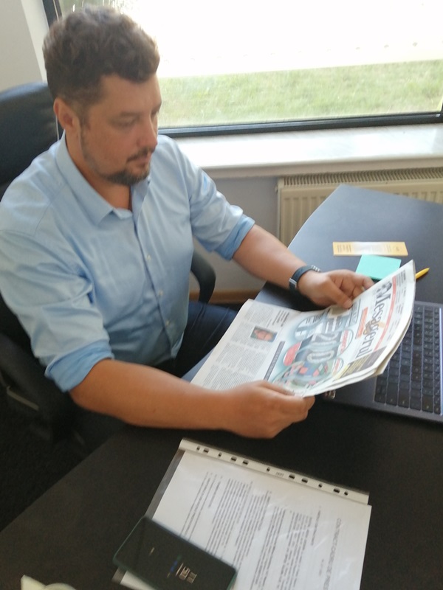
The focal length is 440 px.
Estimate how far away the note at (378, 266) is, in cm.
107.7
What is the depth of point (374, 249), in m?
1.146
